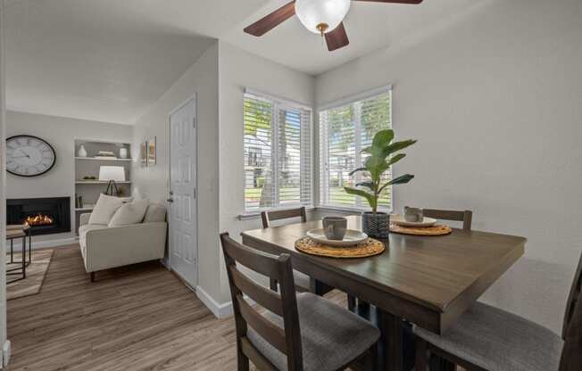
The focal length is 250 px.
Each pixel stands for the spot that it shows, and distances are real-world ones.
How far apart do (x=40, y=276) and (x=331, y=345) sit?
3.84 m

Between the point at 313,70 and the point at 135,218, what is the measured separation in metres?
2.92

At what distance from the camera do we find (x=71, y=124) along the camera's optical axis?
185 inches

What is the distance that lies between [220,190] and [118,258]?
188 centimetres

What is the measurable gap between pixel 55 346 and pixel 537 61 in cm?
380

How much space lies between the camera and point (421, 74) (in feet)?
6.86

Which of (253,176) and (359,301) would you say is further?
(253,176)

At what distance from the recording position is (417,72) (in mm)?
2119

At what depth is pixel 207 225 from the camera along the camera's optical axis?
7.69 ft

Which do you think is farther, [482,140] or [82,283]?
[82,283]

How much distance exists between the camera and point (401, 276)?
79 centimetres

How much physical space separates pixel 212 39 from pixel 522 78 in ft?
7.75

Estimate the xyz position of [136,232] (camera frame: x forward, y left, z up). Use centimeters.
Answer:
(310, 195, -59)

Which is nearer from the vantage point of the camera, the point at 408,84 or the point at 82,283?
the point at 408,84

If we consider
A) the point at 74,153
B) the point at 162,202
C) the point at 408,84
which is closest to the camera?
the point at 408,84

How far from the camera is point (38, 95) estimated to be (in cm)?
349

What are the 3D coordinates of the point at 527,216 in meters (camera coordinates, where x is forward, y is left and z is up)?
(1.60, -1.55, -0.20)

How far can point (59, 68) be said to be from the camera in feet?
8.78

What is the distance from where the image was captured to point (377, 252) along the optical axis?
1011 millimetres

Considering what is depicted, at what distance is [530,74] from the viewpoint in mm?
1580

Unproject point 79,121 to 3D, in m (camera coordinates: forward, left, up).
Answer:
(4.77, 4.11, 1.24)

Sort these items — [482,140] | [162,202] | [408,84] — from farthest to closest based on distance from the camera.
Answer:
[162,202]
[408,84]
[482,140]

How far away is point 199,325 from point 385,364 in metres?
1.56
